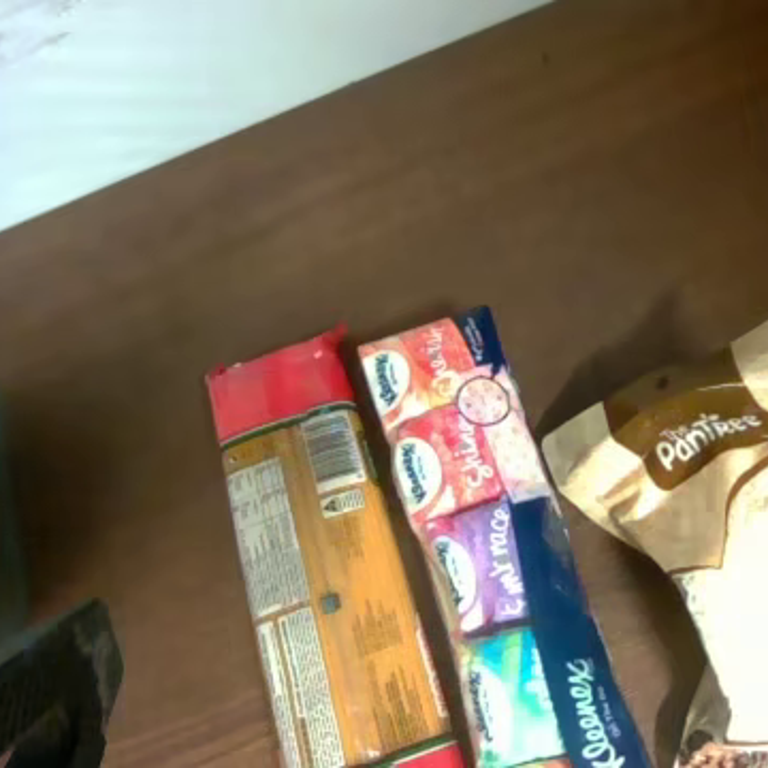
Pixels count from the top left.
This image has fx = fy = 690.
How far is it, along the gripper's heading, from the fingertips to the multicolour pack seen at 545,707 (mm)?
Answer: about 128 millimeters
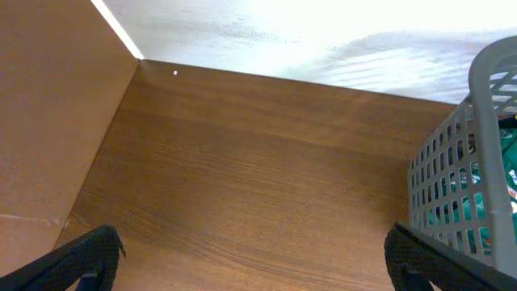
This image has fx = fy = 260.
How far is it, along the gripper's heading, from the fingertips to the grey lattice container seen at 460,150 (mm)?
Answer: about 219 millimeters
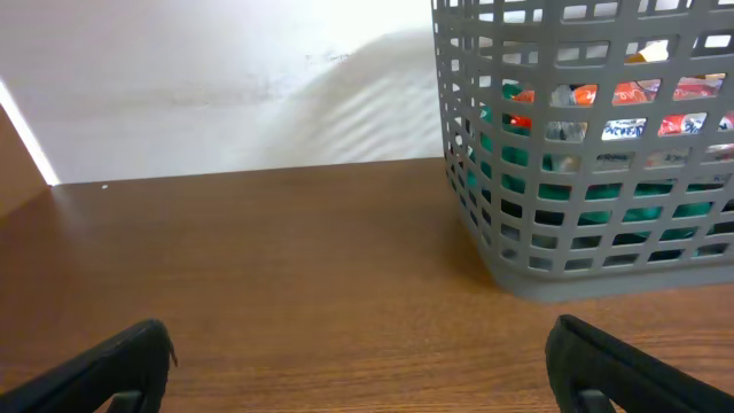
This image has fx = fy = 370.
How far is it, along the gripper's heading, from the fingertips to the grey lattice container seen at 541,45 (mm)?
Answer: about 153 millimeters
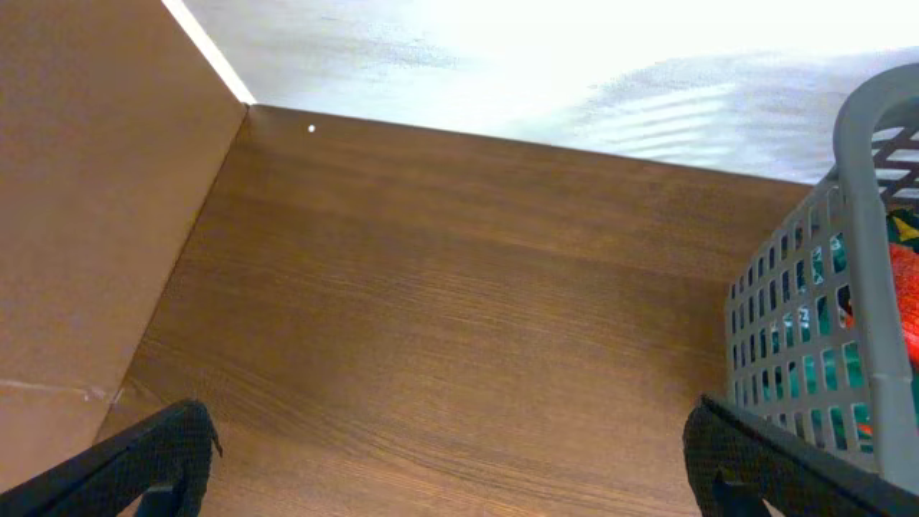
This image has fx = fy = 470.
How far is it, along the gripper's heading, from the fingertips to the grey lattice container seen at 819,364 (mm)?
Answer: about 162 millimeters
